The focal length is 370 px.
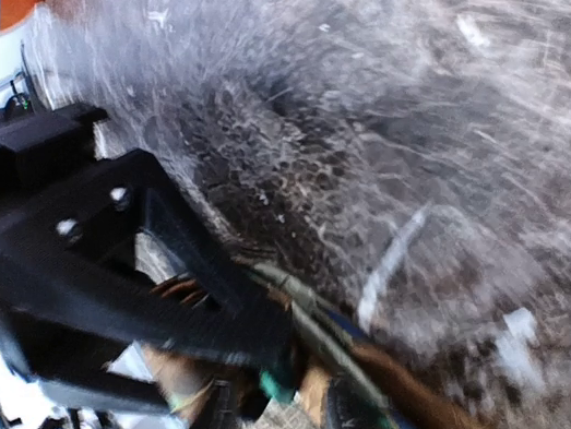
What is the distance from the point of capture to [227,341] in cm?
8.7

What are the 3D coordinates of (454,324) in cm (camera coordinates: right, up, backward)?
(3.7, -2.4, -7.5)

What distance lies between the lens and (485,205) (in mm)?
64

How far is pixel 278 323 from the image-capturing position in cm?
9.7

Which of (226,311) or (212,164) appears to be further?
(212,164)

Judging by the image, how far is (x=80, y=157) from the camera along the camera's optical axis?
0.342 ft

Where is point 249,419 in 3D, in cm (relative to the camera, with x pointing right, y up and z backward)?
(-1.1, -6.6, -10.8)

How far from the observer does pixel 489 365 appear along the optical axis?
7.0 centimetres

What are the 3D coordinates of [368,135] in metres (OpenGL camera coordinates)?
(0.018, 0.017, -0.079)

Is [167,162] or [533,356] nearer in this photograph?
[533,356]

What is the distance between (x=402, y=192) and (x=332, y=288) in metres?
0.036

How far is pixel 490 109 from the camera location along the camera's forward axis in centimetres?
5.9

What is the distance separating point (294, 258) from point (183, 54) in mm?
82

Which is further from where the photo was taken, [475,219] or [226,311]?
[226,311]

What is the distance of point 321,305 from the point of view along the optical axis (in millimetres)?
104

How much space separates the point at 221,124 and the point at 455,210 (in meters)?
0.078

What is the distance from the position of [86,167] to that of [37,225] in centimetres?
3.2

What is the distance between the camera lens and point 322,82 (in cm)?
8.4

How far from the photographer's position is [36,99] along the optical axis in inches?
15.52

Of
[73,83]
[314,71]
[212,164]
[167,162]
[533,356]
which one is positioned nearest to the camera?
[533,356]

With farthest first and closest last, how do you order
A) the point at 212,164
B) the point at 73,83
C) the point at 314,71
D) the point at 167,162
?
the point at 73,83, the point at 167,162, the point at 212,164, the point at 314,71

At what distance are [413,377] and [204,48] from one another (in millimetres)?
116

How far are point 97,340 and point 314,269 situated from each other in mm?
82
